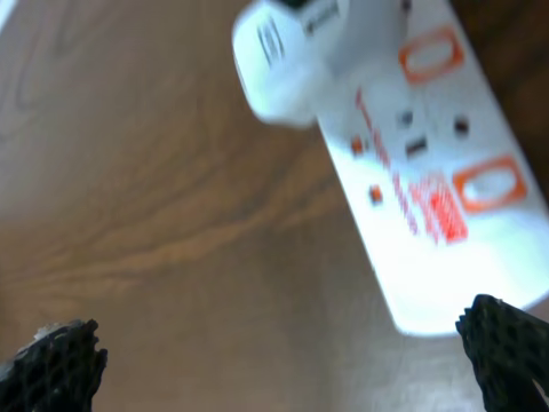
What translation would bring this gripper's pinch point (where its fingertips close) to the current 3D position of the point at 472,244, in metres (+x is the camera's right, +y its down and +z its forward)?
(0.077, -0.020, 0.046)

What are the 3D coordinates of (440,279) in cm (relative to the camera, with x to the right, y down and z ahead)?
(6.6, 2.9, 14.8)

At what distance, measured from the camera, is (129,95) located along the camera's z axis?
29.4 centimetres

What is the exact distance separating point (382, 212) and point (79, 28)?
12.96 inches

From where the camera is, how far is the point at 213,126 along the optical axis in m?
0.244

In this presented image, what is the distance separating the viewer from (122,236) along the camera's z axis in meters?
0.308

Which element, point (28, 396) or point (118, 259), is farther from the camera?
point (118, 259)

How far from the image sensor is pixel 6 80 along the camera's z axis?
43.3 centimetres

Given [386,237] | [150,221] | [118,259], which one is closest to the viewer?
[386,237]

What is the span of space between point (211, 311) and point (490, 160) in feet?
0.625

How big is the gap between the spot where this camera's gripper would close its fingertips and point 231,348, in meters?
0.163

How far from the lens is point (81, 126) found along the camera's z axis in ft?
1.107

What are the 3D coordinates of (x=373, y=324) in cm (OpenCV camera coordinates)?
(5.0, 6.0, 18.8)

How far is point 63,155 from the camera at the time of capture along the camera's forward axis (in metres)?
0.360

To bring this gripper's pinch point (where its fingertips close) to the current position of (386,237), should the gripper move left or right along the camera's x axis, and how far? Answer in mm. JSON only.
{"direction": "right", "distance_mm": 50}

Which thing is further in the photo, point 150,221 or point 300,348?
point 150,221

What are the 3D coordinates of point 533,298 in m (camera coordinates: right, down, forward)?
(0.093, 0.033, 0.134)

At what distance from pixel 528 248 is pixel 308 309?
0.372 ft

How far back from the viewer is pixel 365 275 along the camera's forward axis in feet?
0.621

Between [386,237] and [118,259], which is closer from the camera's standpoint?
[386,237]

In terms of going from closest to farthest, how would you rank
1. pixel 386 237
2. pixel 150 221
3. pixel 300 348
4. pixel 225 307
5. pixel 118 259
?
pixel 386 237 < pixel 300 348 < pixel 225 307 < pixel 150 221 < pixel 118 259

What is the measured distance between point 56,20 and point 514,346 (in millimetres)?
439

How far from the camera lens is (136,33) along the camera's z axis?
28.5 cm

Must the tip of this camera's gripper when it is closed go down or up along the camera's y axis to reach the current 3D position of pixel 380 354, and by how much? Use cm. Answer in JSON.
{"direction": "down", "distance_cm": 4.0}

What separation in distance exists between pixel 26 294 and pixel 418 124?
467 mm

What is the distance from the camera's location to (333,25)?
0.425ft

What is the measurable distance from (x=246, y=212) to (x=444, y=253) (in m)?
0.120
